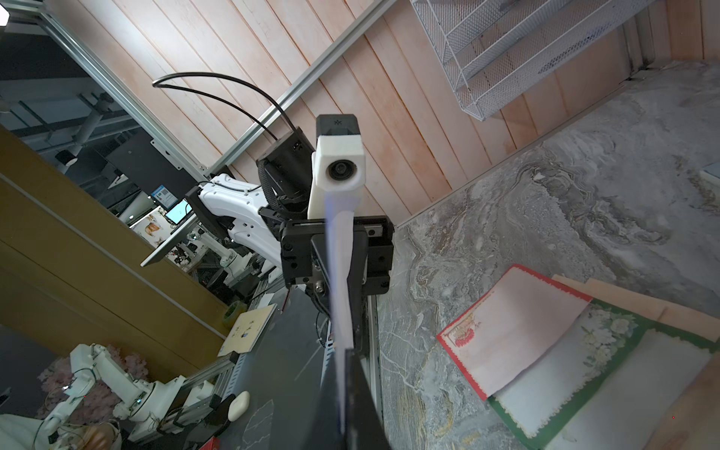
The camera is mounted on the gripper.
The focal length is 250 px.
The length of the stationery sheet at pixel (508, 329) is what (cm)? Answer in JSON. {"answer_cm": 17.7}
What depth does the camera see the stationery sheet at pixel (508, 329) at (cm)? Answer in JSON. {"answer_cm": 35.1}
